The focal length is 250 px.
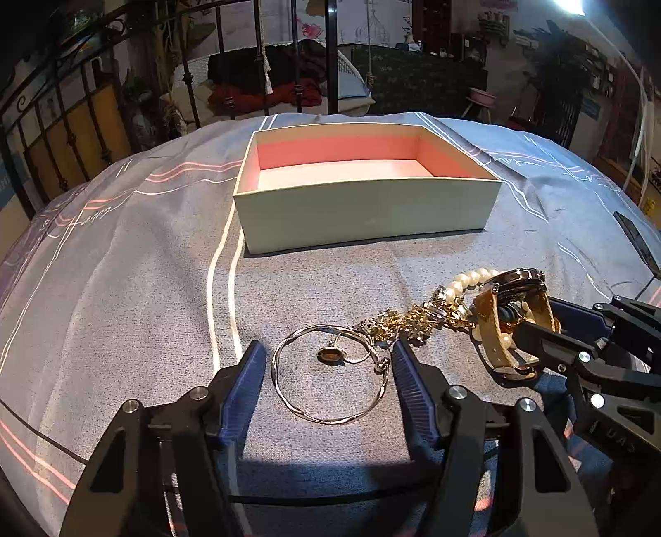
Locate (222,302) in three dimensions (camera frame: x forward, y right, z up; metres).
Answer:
(0.139, -0.062, -0.014)

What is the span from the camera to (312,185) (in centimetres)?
14.1

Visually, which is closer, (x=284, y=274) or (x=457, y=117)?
(x=284, y=274)

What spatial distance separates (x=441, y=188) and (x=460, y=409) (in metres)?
0.142

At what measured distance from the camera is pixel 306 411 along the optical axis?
0.100 meters

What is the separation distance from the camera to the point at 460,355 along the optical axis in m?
0.116

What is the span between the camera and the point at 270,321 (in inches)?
5.19

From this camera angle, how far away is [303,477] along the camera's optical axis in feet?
0.252

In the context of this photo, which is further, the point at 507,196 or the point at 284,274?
the point at 507,196

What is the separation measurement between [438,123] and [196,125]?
0.689 metres

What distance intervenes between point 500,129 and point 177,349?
709mm

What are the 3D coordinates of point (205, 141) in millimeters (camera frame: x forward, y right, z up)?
(333, -201, 222)

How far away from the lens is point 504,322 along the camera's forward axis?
117 millimetres

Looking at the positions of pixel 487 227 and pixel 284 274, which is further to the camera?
pixel 487 227

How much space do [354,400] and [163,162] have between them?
0.400 m

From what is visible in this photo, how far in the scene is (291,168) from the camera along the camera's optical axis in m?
0.265

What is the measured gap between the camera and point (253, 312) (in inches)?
5.33

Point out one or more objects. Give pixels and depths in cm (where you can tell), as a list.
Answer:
- grey bedspread (123,289): 14.6 cm
- small amber pendant (330,355): 11.7 cm
- open box (364,210): 16.0 cm
- gold chain (400,322)
- silver bangle (330,376)
